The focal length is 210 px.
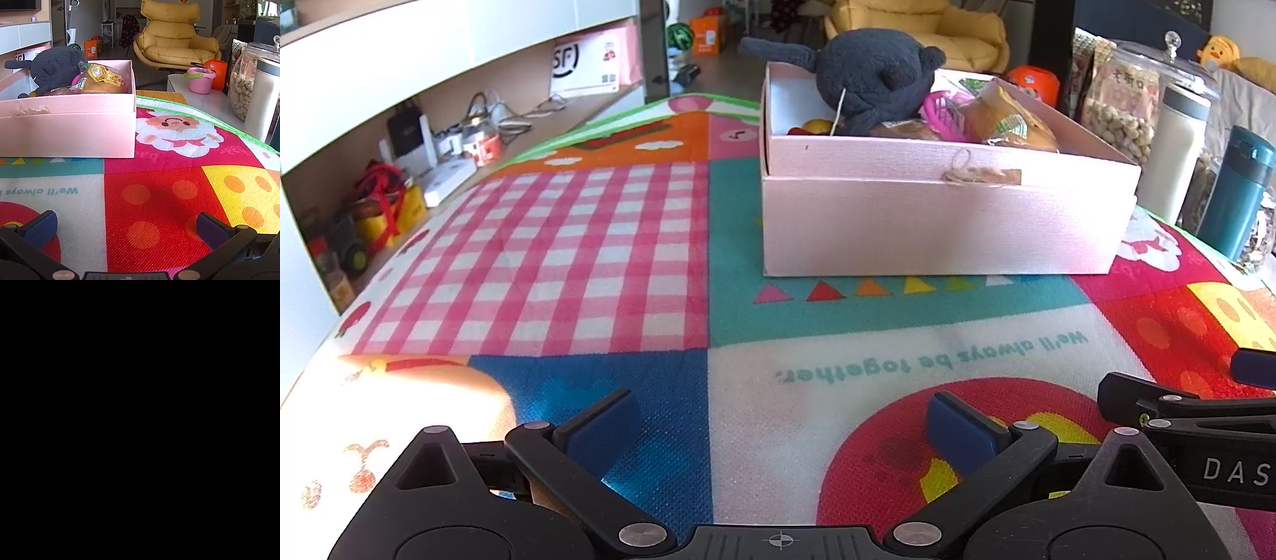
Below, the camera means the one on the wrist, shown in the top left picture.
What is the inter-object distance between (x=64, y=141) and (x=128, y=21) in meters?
3.95

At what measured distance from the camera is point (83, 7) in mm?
3361

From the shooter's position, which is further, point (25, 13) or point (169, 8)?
point (169, 8)

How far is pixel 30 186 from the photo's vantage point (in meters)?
0.17

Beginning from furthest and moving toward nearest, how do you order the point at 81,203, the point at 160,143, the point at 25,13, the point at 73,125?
the point at 25,13 → the point at 160,143 → the point at 73,125 → the point at 81,203

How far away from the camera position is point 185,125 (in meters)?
0.28

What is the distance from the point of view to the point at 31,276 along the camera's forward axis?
0.05 metres

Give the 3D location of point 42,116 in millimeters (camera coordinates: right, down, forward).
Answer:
(-92, -24, 187)

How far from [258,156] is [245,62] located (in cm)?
56.6

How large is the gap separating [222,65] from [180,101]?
593 millimetres

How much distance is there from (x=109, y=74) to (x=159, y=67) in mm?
1544

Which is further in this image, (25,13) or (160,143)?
(25,13)

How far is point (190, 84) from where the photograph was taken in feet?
2.75

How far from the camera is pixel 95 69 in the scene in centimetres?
24.7

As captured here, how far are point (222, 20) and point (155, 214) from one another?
5.05 meters

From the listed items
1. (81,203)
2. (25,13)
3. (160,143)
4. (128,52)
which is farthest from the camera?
(128,52)

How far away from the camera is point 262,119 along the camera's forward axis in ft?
1.41

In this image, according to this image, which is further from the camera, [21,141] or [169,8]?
[169,8]

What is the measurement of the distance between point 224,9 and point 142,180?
5.10 m

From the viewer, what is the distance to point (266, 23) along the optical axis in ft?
5.17

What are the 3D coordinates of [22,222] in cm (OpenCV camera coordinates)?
(-9.1, 6.3, 13.9)

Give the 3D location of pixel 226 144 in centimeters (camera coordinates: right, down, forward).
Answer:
(11.1, 0.3, 25.8)

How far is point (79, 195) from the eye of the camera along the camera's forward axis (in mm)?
169
